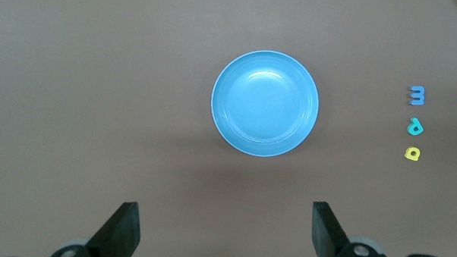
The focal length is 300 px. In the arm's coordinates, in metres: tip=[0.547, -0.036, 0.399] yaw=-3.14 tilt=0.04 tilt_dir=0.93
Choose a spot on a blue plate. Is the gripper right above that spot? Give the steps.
Blue plate: pixel (266, 98)
Spot straight below the gripper: (244, 105)
Gap right in the image ≈ 0.041 m
Gap up in the image ≈ 0.013 m
Image right, in the arm's axes = (cos(yaw), sin(yaw)) = (cos(-3.14), sin(-3.14)) = (-1.000, -0.002)
Image up, in the arm's axes = (-sin(yaw), cos(yaw)) = (0.002, -1.000)
Move = gap right × image right + gap up × image up = 0.041 × (-1.000, -0.002) + 0.013 × (0.002, -1.000) = (-0.041, -0.013) m
New position = tip + move = (0.547, -0.036) + (-0.041, -0.013) = (0.506, -0.049) m
Length of the move = √((-0.041)² + (-0.013)²) = 0.043 m
Lined up (within 0.02 m)? 0.043 ≥ 0.02, so no
